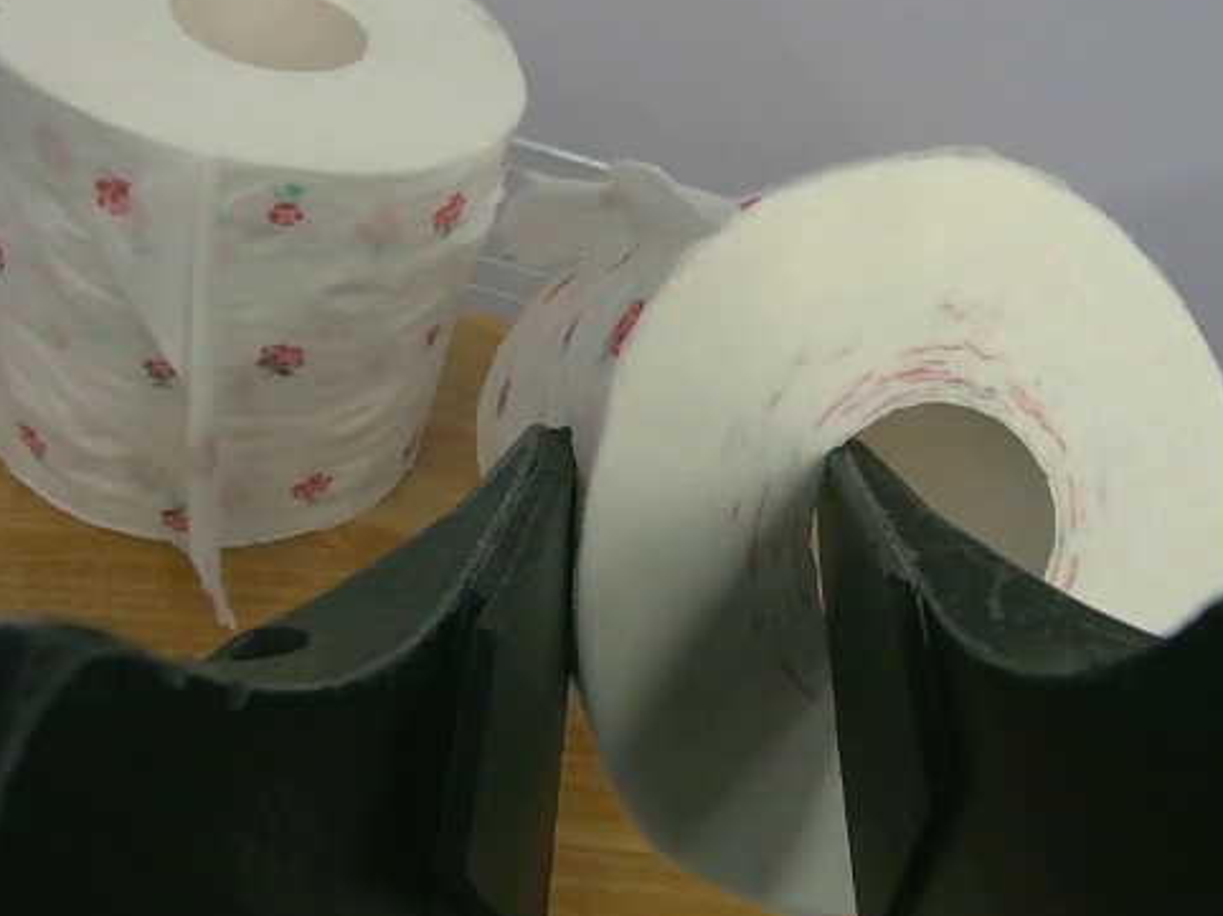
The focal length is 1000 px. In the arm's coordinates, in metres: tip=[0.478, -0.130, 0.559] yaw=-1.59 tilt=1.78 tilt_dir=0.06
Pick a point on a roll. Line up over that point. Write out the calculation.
Roll: at (932, 305)
Going straight down, the gripper lands at: (700, 452)
Offset right in the image: about 0.018 m
Offset up in the image: about -0.001 m
Image right, in the arm's axes = (cos(yaw), sin(yaw)) = (cos(-1.59), sin(-1.59)) = (-0.019, -1.000)
Image up, in the arm's axes = (-sin(yaw), cos(yaw)) = (1.000, -0.019)
Move = offset right * image right + offset up * image up = 0.018 * (-0.019, -1.000) + (-0.001) * (1.000, -0.019) = (-0.001, -0.018) m
Target = tip + move = (0.478, -0.130) + (-0.001, -0.018) = (0.477, -0.148) m
Distance to move = sqrt((-0.001)^2 + (-0.018)^2) = 0.018 m
Lined up already (within 0.02 m)? 0.018 < 0.02, so yes
